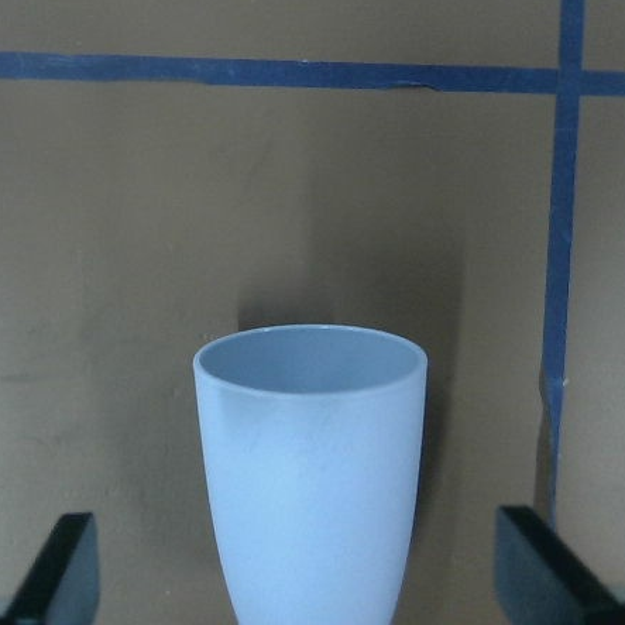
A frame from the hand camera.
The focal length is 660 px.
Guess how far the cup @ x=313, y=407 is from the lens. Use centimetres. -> 19.3cm
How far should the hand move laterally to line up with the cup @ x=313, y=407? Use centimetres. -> 0.9cm right
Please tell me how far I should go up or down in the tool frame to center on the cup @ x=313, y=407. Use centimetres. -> 1.9cm up
